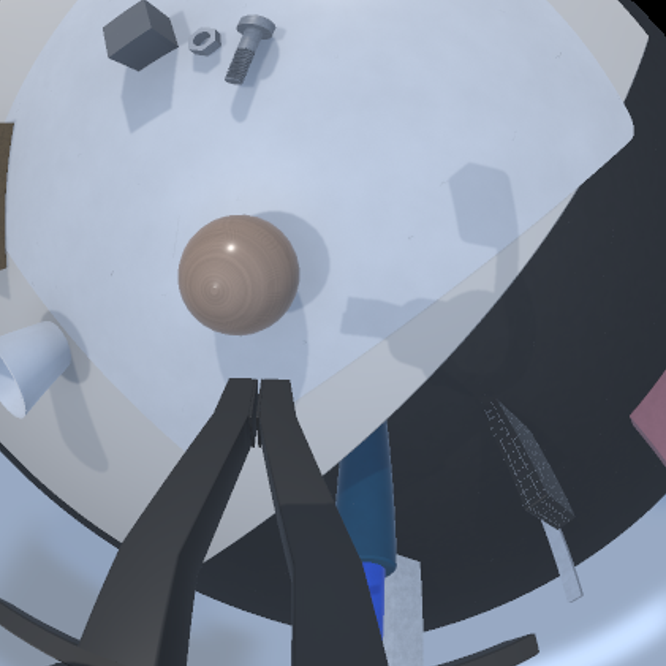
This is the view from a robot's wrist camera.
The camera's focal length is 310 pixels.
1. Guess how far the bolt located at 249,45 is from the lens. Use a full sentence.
Seen from the camera, the bolt located at 249,45 lies at a depth of 11.9 cm.
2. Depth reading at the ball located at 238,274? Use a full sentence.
The picture puts the ball located at 238,274 at a depth of 12.8 cm.
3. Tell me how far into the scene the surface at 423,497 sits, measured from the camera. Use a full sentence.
From where the picture was taken, the surface at 423,497 is about 150.4 cm away.
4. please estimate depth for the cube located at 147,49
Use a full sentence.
The z-distance from the camera to the cube located at 147,49 is 11.3 cm.
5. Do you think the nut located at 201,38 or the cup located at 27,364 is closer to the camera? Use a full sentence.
Between the cup located at 27,364 and the nut located at 201,38, the nearer to the camera turns out to be the nut.
